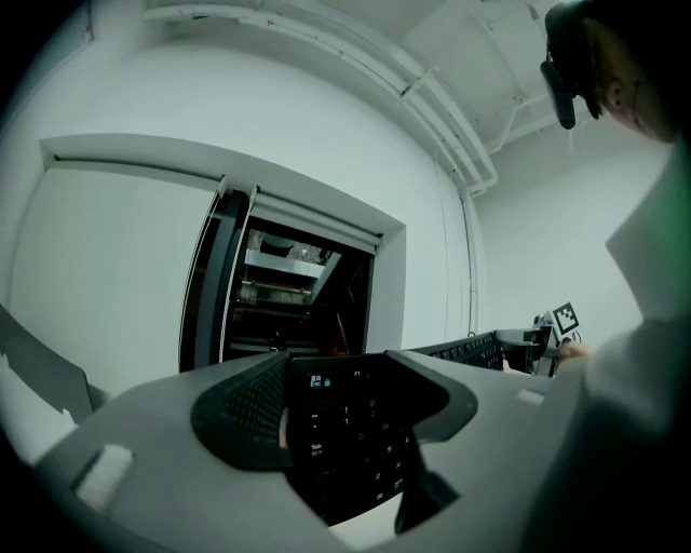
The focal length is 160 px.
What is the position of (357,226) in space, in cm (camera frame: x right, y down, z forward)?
(8.3, -25.7, 86.7)

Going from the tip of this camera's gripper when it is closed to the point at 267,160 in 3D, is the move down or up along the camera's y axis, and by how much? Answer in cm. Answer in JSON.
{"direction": "up", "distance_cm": 44.2}

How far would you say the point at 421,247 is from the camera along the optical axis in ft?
2.899

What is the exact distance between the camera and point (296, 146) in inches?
21.00

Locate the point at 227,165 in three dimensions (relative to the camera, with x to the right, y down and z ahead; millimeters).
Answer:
(-425, -396, 461)

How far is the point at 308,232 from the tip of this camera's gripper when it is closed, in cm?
70.4

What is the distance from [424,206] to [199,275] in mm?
1291

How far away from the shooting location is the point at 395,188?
2.709 ft

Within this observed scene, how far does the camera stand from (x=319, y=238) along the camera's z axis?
795 millimetres

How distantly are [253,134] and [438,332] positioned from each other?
136.9cm

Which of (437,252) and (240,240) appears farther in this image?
(437,252)

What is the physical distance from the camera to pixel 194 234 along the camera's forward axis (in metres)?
0.457

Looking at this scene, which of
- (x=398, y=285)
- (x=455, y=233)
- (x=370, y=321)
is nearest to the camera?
(x=398, y=285)

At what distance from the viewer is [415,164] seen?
104.4 centimetres

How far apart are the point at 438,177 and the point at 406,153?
0.524 meters

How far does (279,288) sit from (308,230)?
3.914 feet

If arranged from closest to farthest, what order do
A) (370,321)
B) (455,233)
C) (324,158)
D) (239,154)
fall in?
(239,154)
(324,158)
(370,321)
(455,233)

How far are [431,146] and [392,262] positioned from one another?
140.8 cm

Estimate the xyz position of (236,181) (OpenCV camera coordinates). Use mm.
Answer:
(-431, -373, 546)

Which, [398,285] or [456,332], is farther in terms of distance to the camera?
[456,332]

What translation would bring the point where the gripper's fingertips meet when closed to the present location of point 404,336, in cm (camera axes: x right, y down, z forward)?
(27.9, 24.2, 59.6)

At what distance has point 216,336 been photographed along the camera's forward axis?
50.6cm

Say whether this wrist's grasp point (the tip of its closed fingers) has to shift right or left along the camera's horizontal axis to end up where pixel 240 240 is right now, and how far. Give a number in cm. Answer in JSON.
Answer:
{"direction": "left", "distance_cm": 41.7}

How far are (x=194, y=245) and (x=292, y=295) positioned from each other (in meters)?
1.396

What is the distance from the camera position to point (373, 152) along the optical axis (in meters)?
0.776

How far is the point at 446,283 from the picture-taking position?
1034 mm

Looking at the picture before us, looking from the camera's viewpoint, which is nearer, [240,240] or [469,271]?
[240,240]
